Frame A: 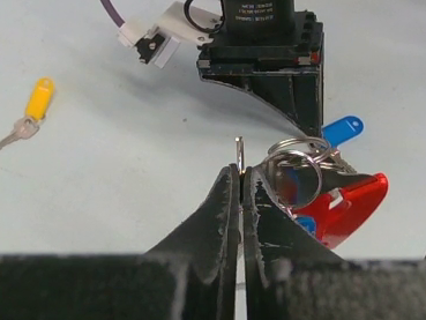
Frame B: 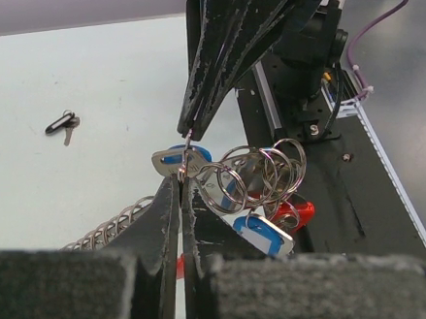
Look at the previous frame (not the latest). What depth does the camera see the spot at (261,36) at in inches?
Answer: 13.7 in
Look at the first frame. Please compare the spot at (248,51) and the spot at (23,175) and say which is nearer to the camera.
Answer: the spot at (248,51)
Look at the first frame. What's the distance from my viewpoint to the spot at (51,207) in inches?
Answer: 16.5 in
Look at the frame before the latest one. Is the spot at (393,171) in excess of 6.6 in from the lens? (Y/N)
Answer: Y
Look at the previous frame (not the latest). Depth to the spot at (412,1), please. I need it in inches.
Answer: 19.1 in
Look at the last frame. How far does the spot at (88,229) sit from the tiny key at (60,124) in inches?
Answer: 6.9 in
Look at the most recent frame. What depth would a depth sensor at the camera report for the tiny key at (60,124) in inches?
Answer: 20.8 in
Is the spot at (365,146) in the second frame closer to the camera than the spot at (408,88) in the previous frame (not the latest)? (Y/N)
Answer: N
